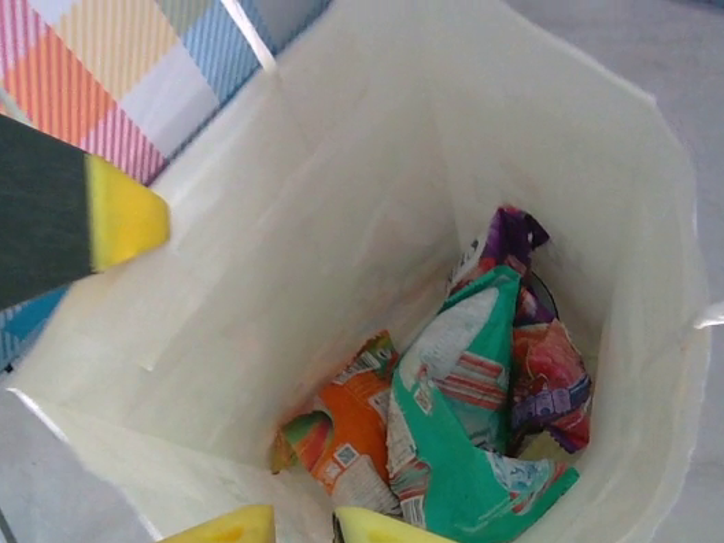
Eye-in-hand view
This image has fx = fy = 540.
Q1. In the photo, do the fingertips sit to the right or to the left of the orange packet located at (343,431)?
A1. left

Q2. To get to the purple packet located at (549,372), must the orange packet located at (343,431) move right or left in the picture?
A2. right

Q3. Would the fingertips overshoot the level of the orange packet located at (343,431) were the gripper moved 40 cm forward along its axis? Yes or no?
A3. yes

